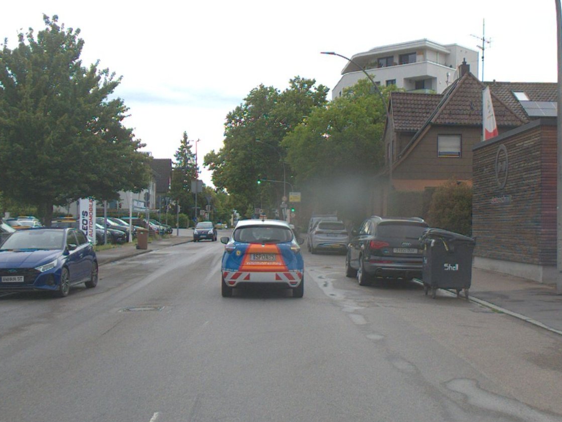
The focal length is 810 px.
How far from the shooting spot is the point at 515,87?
1871 inches

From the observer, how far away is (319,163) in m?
51.9

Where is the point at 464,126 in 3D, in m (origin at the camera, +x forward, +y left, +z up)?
(42.40, -9.59, 4.20)

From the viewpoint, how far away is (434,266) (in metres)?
17.8

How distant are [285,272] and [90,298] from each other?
4.35 metres

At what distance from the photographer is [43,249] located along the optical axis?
1792cm

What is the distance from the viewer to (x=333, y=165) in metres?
53.2

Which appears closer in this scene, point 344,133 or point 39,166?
point 39,166

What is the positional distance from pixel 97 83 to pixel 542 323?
71.8ft

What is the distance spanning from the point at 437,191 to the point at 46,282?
22686mm

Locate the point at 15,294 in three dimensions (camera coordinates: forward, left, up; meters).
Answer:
(16.74, 5.45, -1.64)

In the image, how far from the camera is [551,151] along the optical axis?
20.2 m

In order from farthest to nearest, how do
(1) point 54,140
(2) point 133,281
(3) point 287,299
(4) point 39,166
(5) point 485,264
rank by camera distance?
(4) point 39,166, (1) point 54,140, (5) point 485,264, (2) point 133,281, (3) point 287,299

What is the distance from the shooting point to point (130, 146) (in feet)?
105

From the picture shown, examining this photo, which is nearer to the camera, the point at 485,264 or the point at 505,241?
the point at 505,241

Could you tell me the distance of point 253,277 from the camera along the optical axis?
15784 mm

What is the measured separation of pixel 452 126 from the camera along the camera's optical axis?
42.2 meters

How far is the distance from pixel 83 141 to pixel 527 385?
25.0 meters

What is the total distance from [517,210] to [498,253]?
2.16 metres

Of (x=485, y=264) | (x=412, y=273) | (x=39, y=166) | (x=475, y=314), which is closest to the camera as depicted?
(x=475, y=314)

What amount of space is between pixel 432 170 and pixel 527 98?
8.02 m

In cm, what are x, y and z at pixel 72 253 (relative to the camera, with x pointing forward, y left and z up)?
(1808, 464, -91)

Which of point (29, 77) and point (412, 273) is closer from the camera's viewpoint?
point (412, 273)
